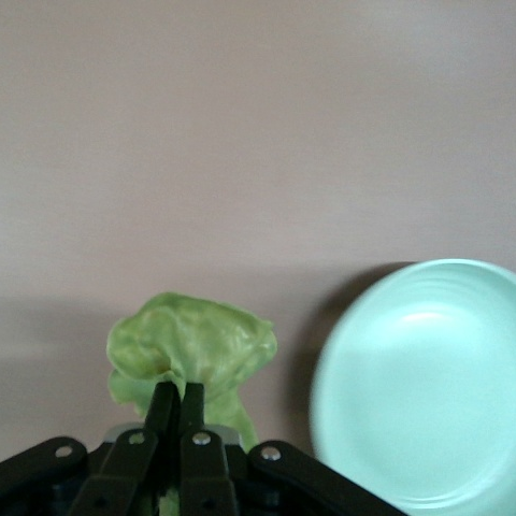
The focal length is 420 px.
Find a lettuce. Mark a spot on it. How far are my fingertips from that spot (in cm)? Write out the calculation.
Where the fingertips would meet: at (179, 420), depth ≈ 16.4 cm
Lettuce: at (192, 348), depth ≈ 14.6 cm
Forward = object depth − fingertip depth = 14.6 − 16.4 = -1.8 cm
Right of the fingertips ≈ 0.6 cm
Down from the fingertips ≈ -3.2 cm
Straight-line distance = √(forward² + right² + down²) = √((-1.8)² + 0.6² + (-3.2)²) = 3.7 cm
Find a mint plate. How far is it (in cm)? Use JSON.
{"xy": [433, 388], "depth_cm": 30.0}
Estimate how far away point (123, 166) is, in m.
0.278
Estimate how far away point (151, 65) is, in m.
0.281
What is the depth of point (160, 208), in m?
0.281
